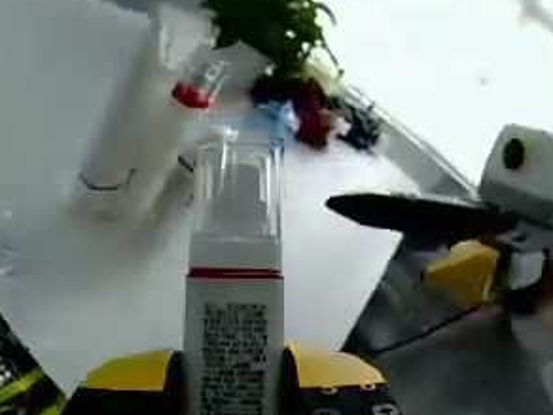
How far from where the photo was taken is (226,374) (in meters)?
0.105

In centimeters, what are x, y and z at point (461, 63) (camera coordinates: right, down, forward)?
(107.4, -78.2, 200.0)

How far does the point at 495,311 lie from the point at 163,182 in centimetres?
30.8

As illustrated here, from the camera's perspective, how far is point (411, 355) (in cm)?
32.3

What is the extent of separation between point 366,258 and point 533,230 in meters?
0.422

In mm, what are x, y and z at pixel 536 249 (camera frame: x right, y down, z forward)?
(175, 30, 226)

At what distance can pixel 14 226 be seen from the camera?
0.837 feet

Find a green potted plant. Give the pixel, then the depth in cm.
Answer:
(271,18), 94.4 cm

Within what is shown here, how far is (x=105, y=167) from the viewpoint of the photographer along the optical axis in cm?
29.8

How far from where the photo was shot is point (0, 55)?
428 mm

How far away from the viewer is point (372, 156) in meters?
1.618

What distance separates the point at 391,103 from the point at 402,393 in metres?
2.129

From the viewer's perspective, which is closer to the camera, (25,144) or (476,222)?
(476,222)

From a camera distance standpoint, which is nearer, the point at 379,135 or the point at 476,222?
the point at 476,222

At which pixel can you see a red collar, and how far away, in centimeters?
(190,97), 32.3 centimeters

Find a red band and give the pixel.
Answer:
[235, 273]

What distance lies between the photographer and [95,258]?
290 mm

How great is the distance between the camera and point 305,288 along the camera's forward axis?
45.6 cm

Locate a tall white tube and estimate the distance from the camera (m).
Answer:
(127, 122), 0.283 m

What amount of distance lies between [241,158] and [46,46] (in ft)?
2.019

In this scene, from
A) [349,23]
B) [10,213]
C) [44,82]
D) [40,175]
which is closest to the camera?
[10,213]
